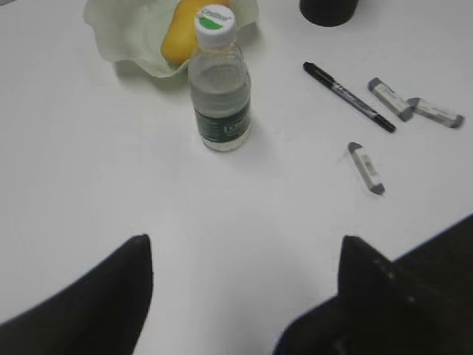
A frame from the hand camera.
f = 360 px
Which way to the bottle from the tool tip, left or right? Left.
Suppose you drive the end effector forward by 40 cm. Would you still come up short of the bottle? No.
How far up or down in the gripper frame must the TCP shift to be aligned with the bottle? Up 2.4 cm.
